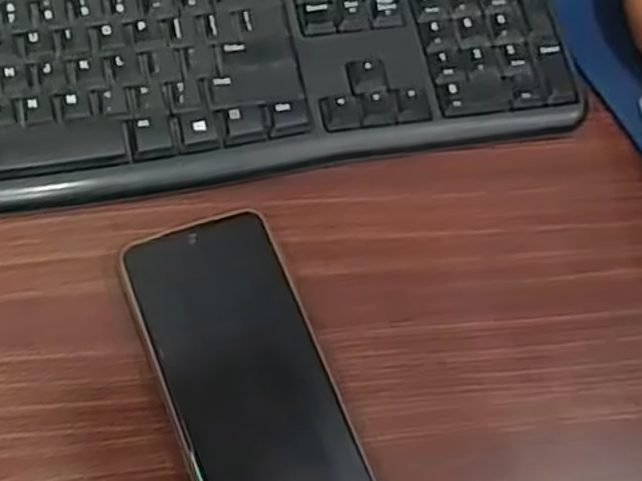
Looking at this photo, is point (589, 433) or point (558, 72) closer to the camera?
point (589, 433)

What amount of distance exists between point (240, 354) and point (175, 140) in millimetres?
113

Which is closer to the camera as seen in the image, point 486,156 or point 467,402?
point 467,402

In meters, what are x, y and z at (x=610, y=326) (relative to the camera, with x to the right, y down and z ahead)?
(0.144, 0.045, 0.442)

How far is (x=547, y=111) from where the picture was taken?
46.1cm

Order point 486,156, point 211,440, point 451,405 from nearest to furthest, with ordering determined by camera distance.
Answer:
point 211,440 → point 451,405 → point 486,156

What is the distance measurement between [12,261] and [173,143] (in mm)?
99

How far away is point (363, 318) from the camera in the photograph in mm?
404

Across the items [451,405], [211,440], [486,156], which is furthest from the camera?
[486,156]

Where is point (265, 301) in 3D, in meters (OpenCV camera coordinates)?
(-0.027, 0.029, 0.381)

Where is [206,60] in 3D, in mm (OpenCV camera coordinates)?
(-60, -94, 414)

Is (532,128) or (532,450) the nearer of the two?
(532,450)

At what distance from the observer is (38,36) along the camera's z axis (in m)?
0.40

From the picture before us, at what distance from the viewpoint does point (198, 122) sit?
40.1cm

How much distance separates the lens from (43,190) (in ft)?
1.24

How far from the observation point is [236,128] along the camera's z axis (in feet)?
1.33

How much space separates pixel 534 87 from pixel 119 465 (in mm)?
293

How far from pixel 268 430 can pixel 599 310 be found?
0.19 m

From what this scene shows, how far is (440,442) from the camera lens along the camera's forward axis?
38.9 centimetres

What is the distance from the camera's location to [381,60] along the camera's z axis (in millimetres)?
440

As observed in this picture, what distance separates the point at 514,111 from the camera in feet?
1.49

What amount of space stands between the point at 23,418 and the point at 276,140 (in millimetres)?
187

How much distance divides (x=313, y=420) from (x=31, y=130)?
0.20 meters
